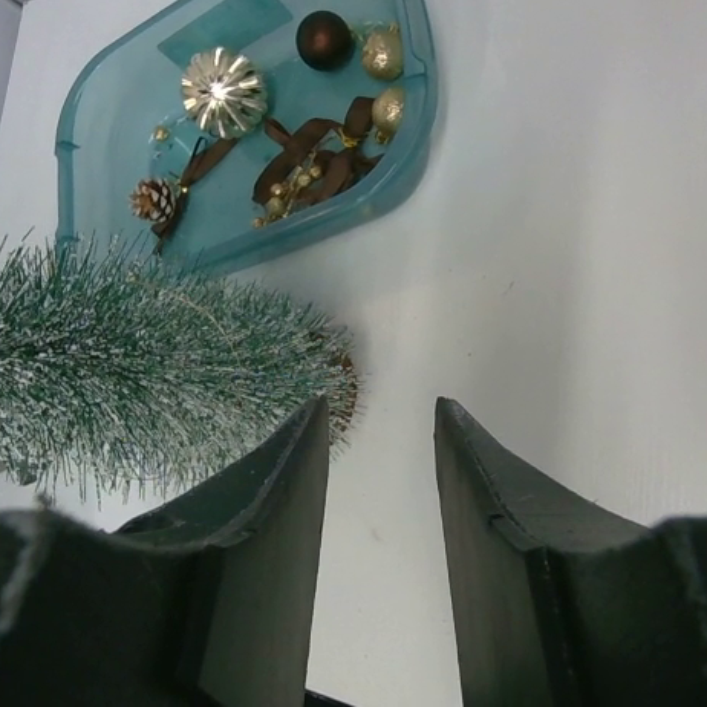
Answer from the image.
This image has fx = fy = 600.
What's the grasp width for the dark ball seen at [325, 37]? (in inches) 1.8 in
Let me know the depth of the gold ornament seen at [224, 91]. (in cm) 50.5 cm
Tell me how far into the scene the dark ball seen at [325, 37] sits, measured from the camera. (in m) 0.494 m
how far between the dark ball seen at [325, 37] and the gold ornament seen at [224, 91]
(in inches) 3.8 in
